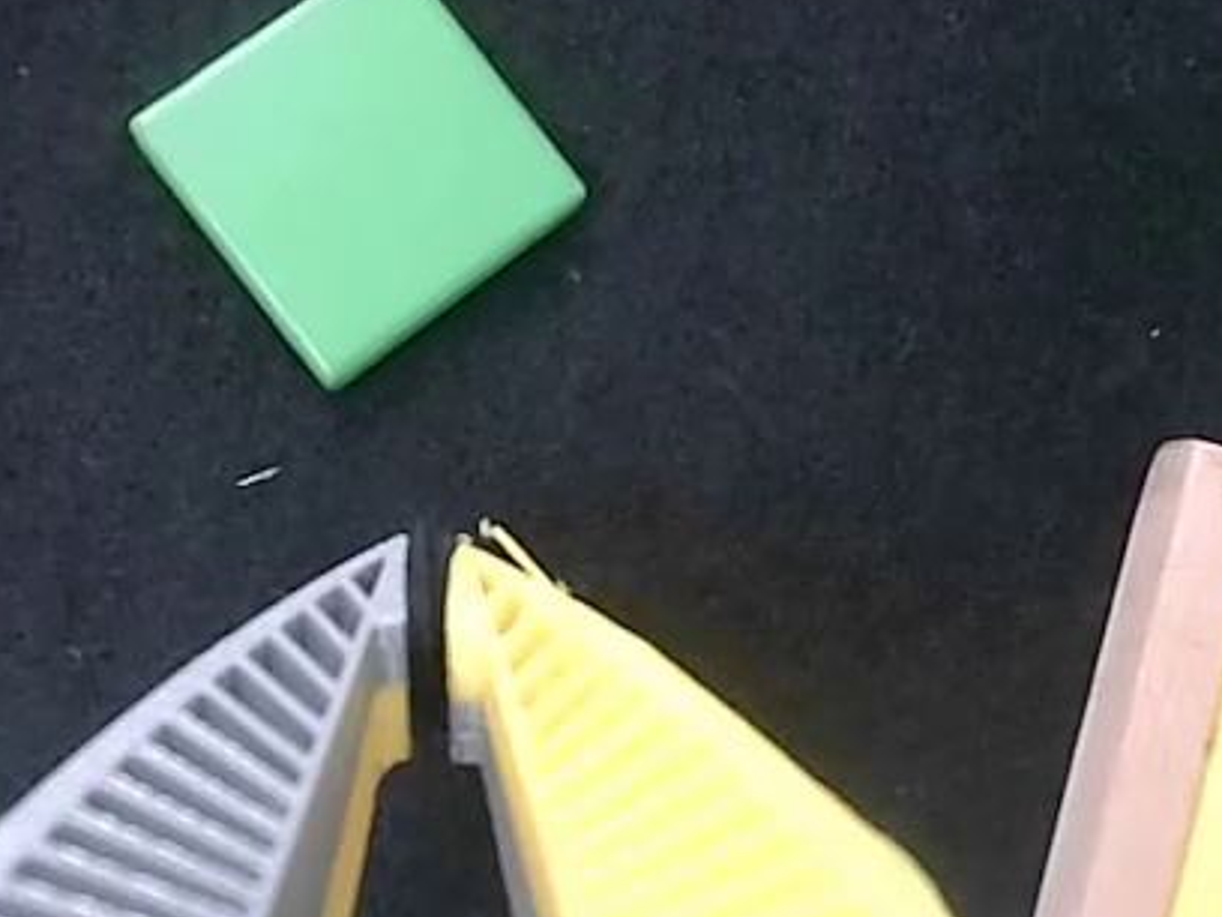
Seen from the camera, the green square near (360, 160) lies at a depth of 14.4 cm.
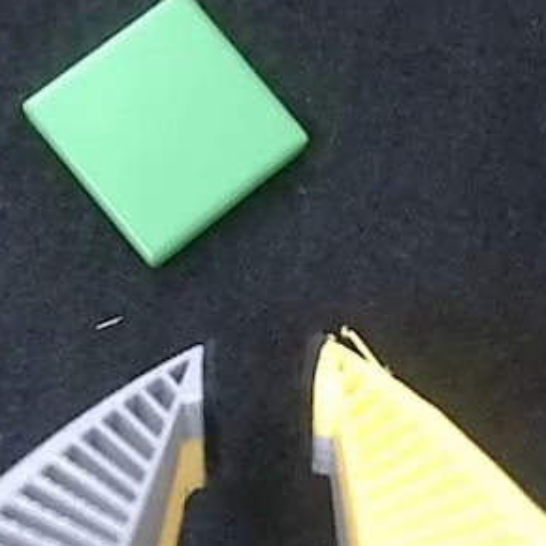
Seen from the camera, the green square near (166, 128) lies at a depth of 14.0 cm.
